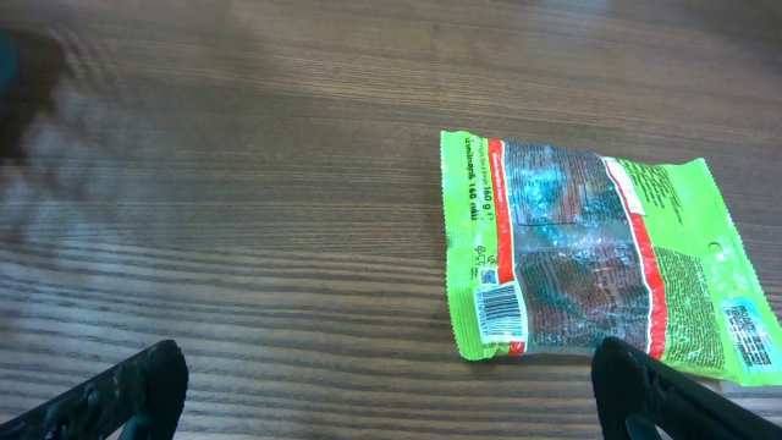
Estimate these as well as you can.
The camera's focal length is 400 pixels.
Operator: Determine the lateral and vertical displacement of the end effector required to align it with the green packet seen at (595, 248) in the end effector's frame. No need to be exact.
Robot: 11 centimeters to the right and 3 centimeters down
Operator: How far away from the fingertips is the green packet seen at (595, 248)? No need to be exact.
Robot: 16 centimeters
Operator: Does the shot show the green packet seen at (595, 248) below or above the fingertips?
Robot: above
